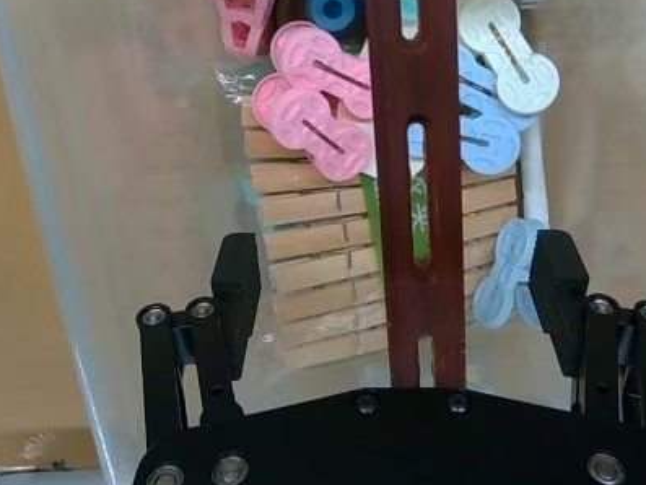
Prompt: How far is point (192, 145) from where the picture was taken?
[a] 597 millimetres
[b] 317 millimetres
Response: [b] 317 millimetres

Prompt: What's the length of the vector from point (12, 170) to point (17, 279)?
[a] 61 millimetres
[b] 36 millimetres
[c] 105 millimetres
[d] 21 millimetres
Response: [a] 61 millimetres

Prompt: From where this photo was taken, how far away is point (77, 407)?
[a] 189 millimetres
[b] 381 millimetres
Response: [b] 381 millimetres

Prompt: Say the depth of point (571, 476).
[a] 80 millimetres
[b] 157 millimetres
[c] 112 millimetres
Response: [c] 112 millimetres

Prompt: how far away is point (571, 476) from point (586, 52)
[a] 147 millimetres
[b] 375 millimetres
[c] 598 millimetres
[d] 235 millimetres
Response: [d] 235 millimetres

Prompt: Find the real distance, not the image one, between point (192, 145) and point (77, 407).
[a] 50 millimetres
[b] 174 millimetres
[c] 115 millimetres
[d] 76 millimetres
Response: [b] 174 millimetres

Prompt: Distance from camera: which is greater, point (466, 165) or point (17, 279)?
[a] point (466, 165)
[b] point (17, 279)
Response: [b] point (17, 279)

